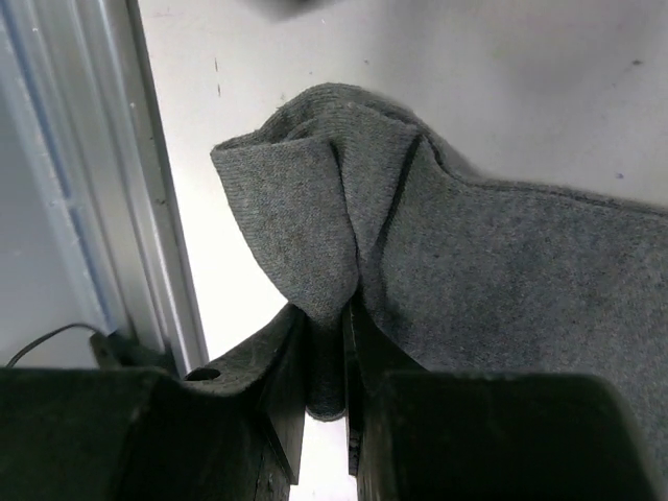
Q: do i go right to grab the charcoal-grey soft knit sock? (Y/N)
A: Y
